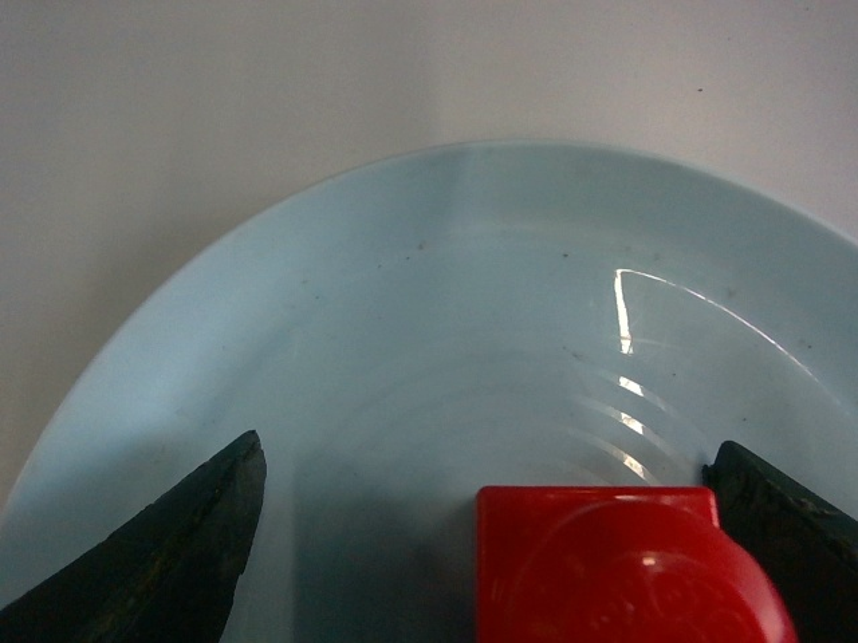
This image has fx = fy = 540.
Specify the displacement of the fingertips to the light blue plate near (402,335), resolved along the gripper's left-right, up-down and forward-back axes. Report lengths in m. Left: 0.017 metres, then up: 0.012 metres, then forward: 0.023 metres.
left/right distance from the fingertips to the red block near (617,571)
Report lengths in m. Right: 0.012 metres.
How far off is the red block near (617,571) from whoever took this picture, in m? Approx. 0.063 metres.
